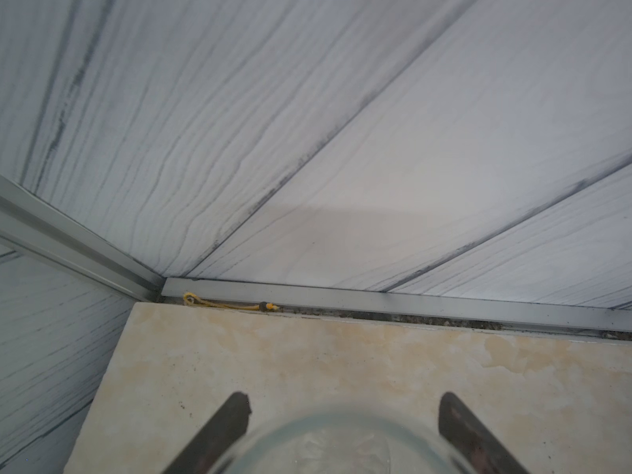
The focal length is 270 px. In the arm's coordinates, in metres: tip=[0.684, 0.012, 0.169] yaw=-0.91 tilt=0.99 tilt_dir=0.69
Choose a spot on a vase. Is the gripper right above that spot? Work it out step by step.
Vase: at (340, 448)
Spot straight below the gripper: (339, 399)
Error right in the picture ≈ 0.000 m
Error up in the picture ≈ -0.033 m
Picture right, in the arm's axes = (cos(yaw), sin(yaw)) = (cos(-0.91), sin(-0.91)) = (0.614, -0.790)
Picture up, in the arm's axes = (-sin(yaw), cos(yaw)) = (0.790, 0.614)
Move = error right × picture right + error up × picture up = 0.000 × (0.614, -0.790) + (-0.033) × (0.790, 0.614) = (-0.026, -0.020) m
Target = tip + move = (0.684, 0.012) + (-0.026, -0.020) = (0.658, -0.008) m
Distance to move = √((-0.026)² + (-0.020)²) = 0.033 m
Lined up (within 0.02 m)? 0.033 ≥ 0.02, so no
